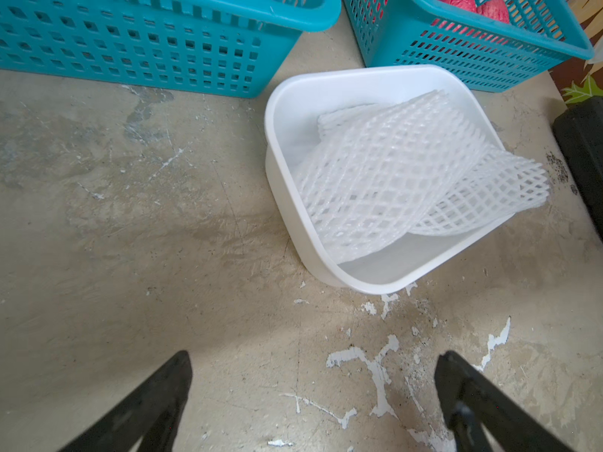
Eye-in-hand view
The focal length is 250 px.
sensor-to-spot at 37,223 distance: 172mm
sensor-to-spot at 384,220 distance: 167mm
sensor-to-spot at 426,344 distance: 233mm
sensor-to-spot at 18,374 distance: 150mm
